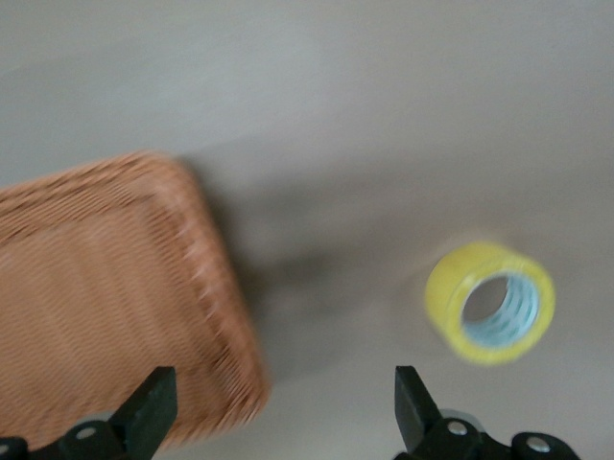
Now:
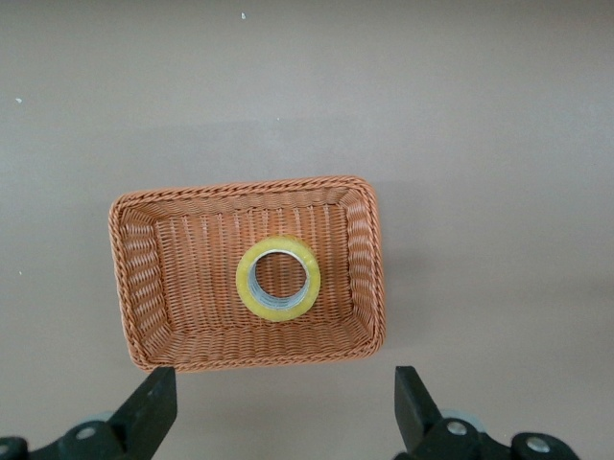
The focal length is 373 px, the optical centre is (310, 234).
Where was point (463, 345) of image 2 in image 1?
[397, 351]
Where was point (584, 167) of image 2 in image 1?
[529, 52]
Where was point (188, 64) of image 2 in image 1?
out of view
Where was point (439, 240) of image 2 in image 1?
[328, 216]
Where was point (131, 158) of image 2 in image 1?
out of view
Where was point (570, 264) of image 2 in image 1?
[527, 208]
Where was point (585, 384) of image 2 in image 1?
[566, 357]
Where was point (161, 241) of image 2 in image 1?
out of view
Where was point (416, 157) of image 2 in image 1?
[258, 94]
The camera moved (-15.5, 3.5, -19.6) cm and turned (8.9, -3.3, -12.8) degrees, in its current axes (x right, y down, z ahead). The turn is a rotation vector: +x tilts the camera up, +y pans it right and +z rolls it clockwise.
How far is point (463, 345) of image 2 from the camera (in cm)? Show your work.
In image 1: (397, 351)
Lens distortion: small
Corrected for the turn = (397, 351) rotated by (-8.9, 3.3, 12.8) degrees = (389, 441)
Shift in y = 441 - 345 = 96 px
Pixels from centre = 441 - 234 = 207 px
Depth = (focal length · move down - pixels from centre · move ahead) / shift = (373 · 3.5 - 207 · (-19.6)) / 96 = (1305.5 - (-4057.2)) / 96 = 5362.7 / 96 = 55.9 cm
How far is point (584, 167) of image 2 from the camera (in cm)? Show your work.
In image 1: (529, 52)
Lens distortion: small
Corrected for the turn = (529, 52) rotated by (-8.9, 3.3, 12.8) degrees = (575, 167)
Shift in x = 575 - 584 = -9 px, too small to triangulate
Estimated depth ≈ 53.3 cm
